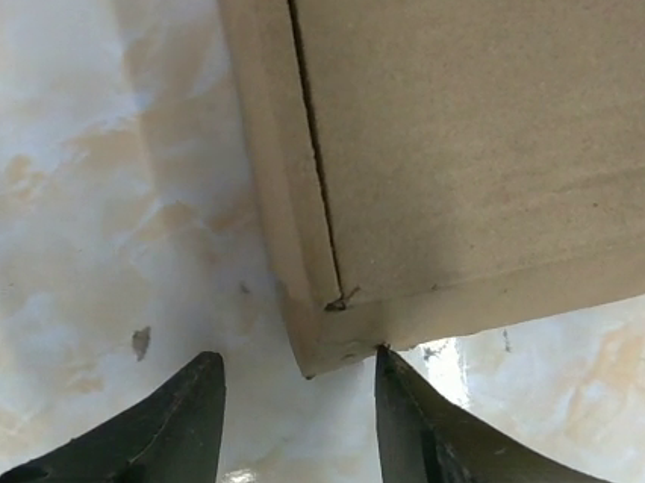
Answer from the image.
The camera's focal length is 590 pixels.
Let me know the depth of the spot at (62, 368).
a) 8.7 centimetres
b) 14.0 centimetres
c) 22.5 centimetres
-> b) 14.0 centimetres
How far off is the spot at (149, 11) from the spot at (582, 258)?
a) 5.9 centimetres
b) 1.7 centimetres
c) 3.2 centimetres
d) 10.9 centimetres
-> d) 10.9 centimetres
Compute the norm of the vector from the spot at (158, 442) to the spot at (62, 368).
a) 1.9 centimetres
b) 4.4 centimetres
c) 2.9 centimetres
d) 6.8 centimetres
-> d) 6.8 centimetres
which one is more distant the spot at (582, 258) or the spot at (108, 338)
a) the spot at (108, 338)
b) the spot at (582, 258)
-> a) the spot at (108, 338)
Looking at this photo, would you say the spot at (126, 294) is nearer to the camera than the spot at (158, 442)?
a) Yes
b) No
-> b) No
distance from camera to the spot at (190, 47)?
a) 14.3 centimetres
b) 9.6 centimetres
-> a) 14.3 centimetres
